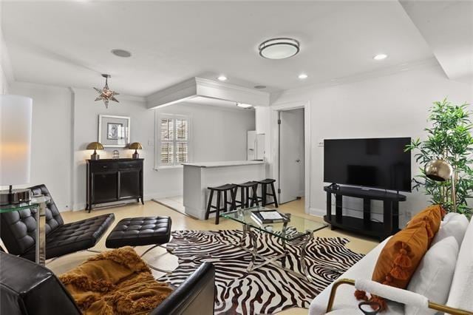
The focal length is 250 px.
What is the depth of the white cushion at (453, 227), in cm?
154.2
